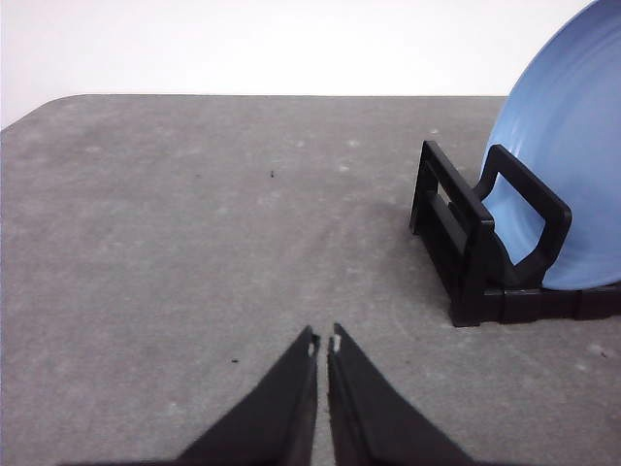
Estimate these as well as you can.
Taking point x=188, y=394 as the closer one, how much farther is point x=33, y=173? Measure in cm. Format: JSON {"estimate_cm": 22.4}
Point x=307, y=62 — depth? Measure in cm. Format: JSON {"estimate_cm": 68.0}
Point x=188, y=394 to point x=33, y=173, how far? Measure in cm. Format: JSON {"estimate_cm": 35.5}
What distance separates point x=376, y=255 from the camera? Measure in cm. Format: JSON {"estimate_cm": 35.0}
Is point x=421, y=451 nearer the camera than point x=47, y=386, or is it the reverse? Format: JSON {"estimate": "point x=421, y=451"}
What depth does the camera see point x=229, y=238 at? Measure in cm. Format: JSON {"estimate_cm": 36.7}
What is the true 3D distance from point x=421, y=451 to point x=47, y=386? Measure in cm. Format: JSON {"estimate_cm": 24.8}
